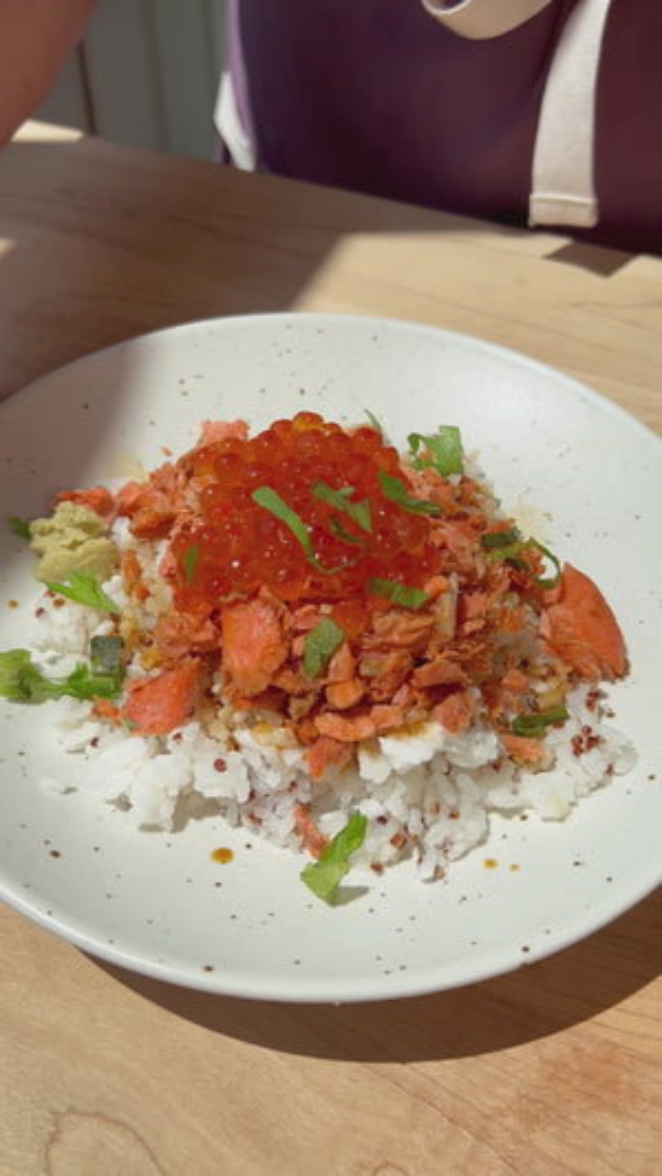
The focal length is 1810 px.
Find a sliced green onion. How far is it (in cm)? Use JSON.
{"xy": [292, 524], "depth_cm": 57.0}
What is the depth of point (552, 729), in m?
0.603
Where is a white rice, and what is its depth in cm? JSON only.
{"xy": [272, 768], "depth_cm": 58.3}
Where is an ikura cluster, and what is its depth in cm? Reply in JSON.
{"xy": [301, 515], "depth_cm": 58.4}
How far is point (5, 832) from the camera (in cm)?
55.1
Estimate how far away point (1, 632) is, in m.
0.632
